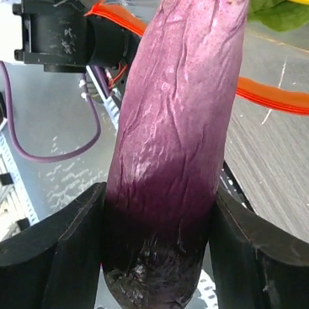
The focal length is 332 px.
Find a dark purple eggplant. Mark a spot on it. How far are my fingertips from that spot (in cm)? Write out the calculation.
Where the fingertips would meet: pixel (156, 188), depth ≈ 14.9 cm
Dark purple eggplant: pixel (179, 111), depth ≈ 10.7 cm
Ahead = object depth - fingertip depth = 10.7 - 14.9 = -4.2 cm
Right of the fingertips ≈ 0.8 cm
Down from the fingertips ≈ -3.0 cm
Straight-line distance = sqrt(ahead^2 + right^2 + down^2) = sqrt((-4.2)^2 + 0.8^2 + (-3.0)^2) = 5.2 cm
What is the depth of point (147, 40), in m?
0.111
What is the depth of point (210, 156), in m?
0.113
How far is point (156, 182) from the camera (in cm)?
11.2
